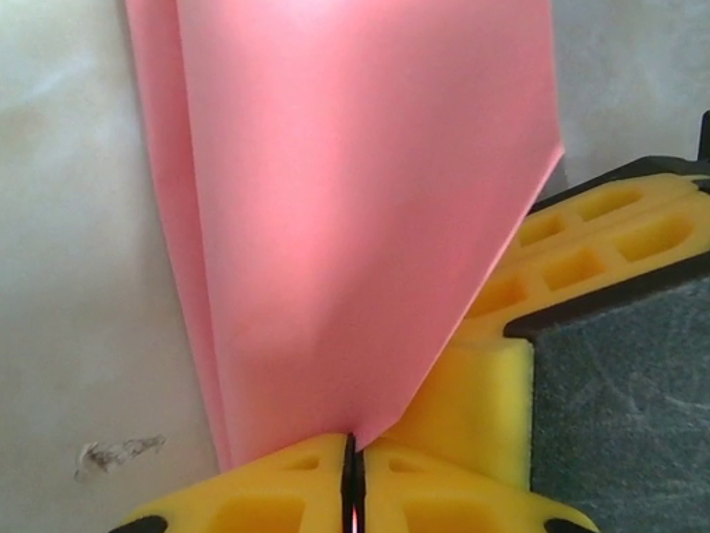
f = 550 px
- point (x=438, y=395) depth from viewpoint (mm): 75
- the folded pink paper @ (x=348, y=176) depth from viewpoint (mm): 88
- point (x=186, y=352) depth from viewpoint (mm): 88
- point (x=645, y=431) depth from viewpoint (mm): 65
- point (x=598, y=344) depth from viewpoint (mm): 62
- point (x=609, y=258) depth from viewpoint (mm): 73
